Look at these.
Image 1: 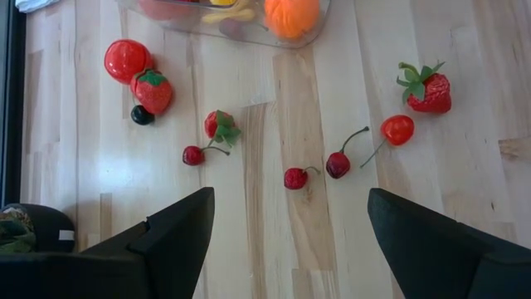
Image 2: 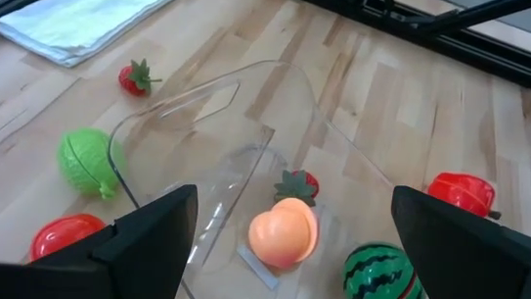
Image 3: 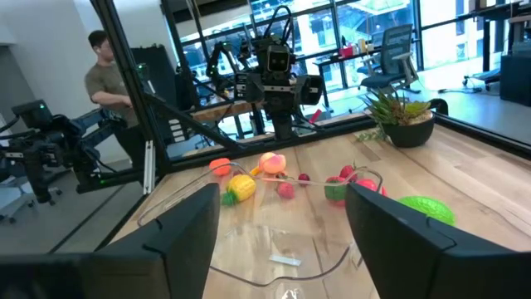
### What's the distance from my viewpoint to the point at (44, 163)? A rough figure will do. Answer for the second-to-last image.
I'd estimate 30cm.

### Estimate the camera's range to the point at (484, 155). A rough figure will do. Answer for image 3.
Estimated at 46cm.

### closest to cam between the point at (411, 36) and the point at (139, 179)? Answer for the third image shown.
The closer one is the point at (139, 179).

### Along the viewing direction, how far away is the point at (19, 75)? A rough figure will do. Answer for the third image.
Looks like 342cm.

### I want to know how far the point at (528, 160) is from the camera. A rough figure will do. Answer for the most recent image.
Its depth is about 42cm.

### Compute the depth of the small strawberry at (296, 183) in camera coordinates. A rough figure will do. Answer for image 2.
Roughly 30cm.

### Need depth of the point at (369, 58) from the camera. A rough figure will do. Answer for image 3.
Its depth is about 436cm.

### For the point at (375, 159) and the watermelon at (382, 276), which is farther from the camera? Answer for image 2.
It would be the point at (375, 159).

